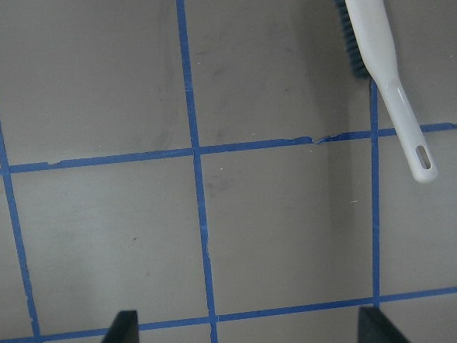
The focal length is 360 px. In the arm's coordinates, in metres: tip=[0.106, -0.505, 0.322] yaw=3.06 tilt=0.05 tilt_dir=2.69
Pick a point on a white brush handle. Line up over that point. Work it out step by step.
White brush handle: at (367, 13)
Going straight down, the gripper lands at: (218, 203)
Offset right in the picture ~ 0.167 m
Offset up in the picture ~ 0.221 m
Picture right, in the arm's axes = (cos(yaw), sin(yaw)) = (cos(3.06), sin(3.06)) = (-0.997, 0.082)
Picture up, in the arm's axes = (-sin(yaw), cos(yaw)) = (-0.082, -0.997)
Move = offset right * picture right + offset up * picture up = 0.167 * (-0.997, 0.082) + 0.221 * (-0.082, -0.997) = (-0.185, -0.207) m
Target = tip + move = (0.106, -0.505) + (-0.185, -0.207) = (-0.079, -0.712) m
Length of the move = sqrt((-0.185)**2 + (-0.207)**2) = 0.278 m
Lined up before moving (within 0.02 m)? 0.278 >= 0.02, so no
